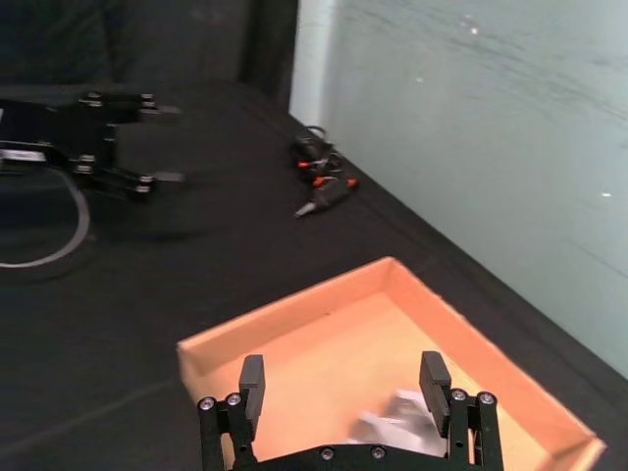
Input: The spot at x=453, y=203 or the spot at x=360, y=58, farther from camera?
Output: The spot at x=360, y=58
Input: Looking at this photo, what's the depth of the spot at x=554, y=252? Give it in millimeters.
Output: 638 mm
Input: What's the depth of the spot at x=104, y=265 in this frame? Give it in millimeters.
Output: 349 mm
Input: Depth to the spot at x=246, y=135, please. Give it in millimeters.
Output: 606 mm
Input: Is the separation between the spot at x=427, y=186 and the camera under 600 mm? Yes or no?
Output: No
Input: I need the actual distance from the spot at x=427, y=186 to the spot at x=538, y=232, not the on-screen one. Give it in millimeters.
Output: 249 mm
Input: How far from the spot at x=453, y=203 is the spot at x=360, y=58? Give it in millimeters.
Output: 418 mm
